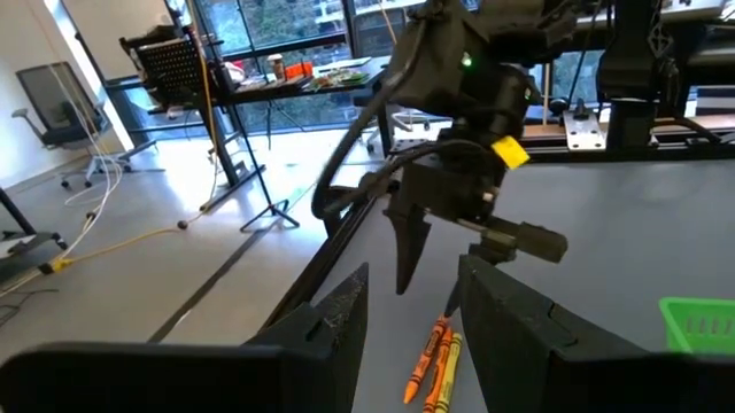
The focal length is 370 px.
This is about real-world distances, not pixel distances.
(1) How far is it from point x=5, y=249 over to point x=424, y=313? Round it. Reply in plain English.
Solution: 3.1 m or so.
(2) Along the viewing direction, how far away is point x=5, y=249? Round it. Reply in plain English.
Solution: I'd say 2.4 m.
(3) From where this photo was taken, how far away is point x=424, y=313? Round it. Reply in plain English.
Solution: The depth is 0.4 m.
(4) Tell me the distance from the camera to point x=2, y=197. Round it. Reply in plain English.
Solution: The camera is 2.6 m from point x=2, y=197.
(5) Measured from the camera, is point x=412, y=282 farther than point x=175, y=305? Answer yes or no.
Solution: No.
(6) depth from camera for point x=26, y=335
Round it. Reply in plain English.
Solution: The camera is 1.8 m from point x=26, y=335.
(7) dist point x=412, y=282 to point x=26, y=335? Round it. Reply in plain English.
Solution: 2.3 m or so.
